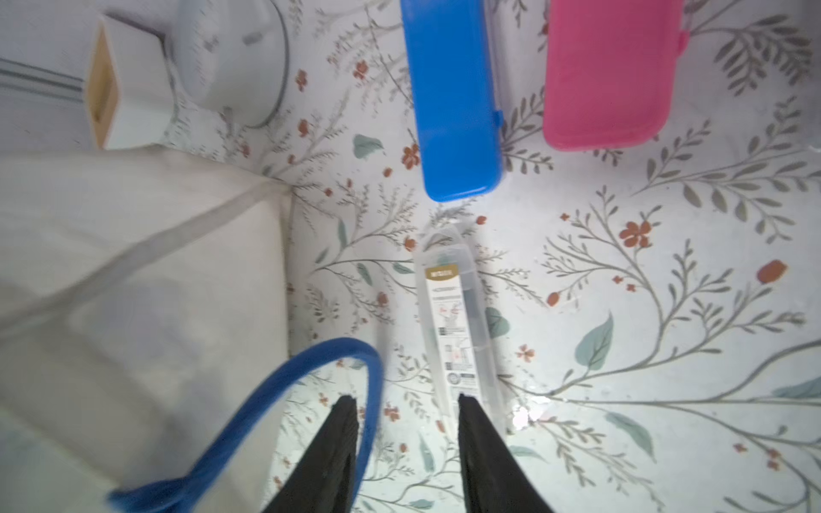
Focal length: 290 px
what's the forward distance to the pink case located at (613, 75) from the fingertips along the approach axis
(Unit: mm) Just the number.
91

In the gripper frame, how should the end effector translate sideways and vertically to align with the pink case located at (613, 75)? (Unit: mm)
94 to the right, 97 up

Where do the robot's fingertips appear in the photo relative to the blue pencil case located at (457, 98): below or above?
below

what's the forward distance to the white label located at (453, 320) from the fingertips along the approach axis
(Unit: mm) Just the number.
88

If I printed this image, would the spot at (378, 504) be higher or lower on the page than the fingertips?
lower

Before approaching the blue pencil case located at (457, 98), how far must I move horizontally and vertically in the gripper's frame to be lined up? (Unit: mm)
29 to the right, 88 up

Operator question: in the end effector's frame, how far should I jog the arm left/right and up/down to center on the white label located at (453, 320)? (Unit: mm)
29 to the right, 34 down

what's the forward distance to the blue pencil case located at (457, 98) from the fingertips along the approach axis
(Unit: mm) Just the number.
133

